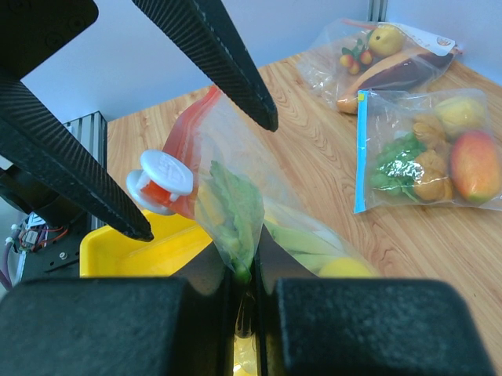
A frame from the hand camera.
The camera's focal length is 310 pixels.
1. Suppose a pointer is wrongly resting on the white slider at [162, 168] instead of the blue zip strip. To fix it, should it slide left or right in the picture?
Options: right | left
right
2. Moving from the blue zip strip to the white slider, does the horizontal pixel coordinate increase?
Options: no | yes
no
3. Suppose the lens is sharp at the distance of the blue zip strip. Is the white slider blurry from being behind the focus or in front of the focus?
Options: behind the focus | in front of the focus
in front of the focus
4. If a fog effect that thickens with distance were added to this image, which of the white slider or the yellow fruit at [386, 42] would look more washed out?
Options: the white slider | the yellow fruit
the yellow fruit
5. In pixel coordinates where y counts downward from the top row, which of the yellow fruit at [386, 42] or the blue zip strip has the larger y value?
Options: the yellow fruit | the blue zip strip
the blue zip strip
